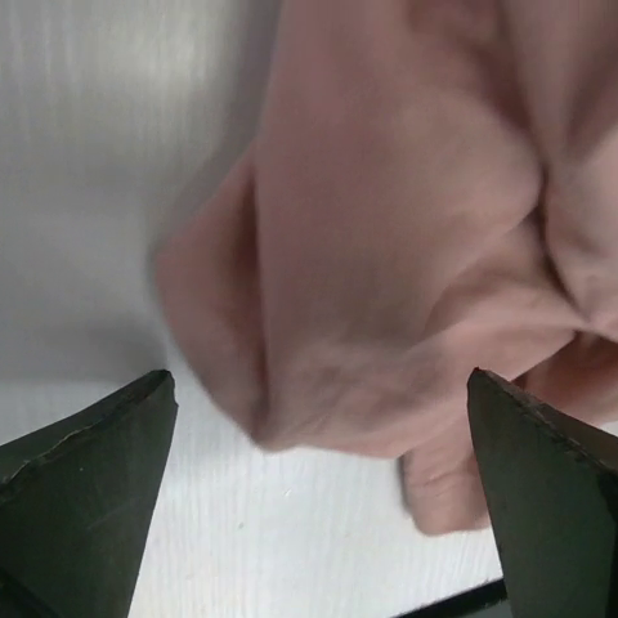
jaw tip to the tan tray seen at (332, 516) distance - not found
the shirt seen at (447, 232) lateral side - right
